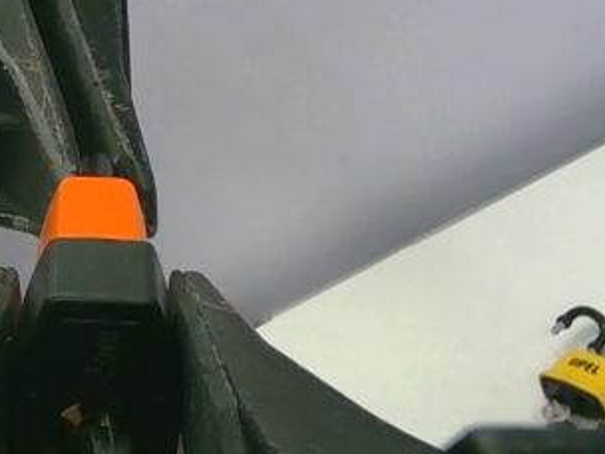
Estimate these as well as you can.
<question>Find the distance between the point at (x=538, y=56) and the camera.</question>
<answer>85.1 centimetres</answer>
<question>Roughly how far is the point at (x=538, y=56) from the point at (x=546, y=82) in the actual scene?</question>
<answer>2.9 centimetres</answer>
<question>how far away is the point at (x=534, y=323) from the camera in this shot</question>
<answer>74.0 centimetres</answer>
